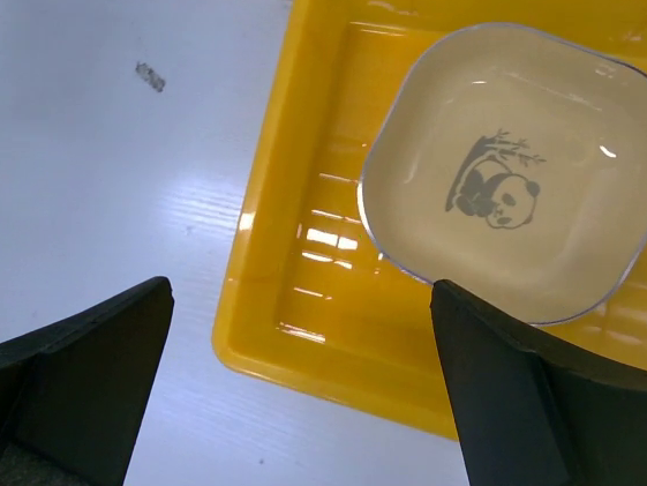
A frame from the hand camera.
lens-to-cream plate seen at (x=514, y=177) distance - 26.7cm.
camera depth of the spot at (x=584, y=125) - 25.2cm.
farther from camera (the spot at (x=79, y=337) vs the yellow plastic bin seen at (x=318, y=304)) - The yellow plastic bin seen at (x=318, y=304).
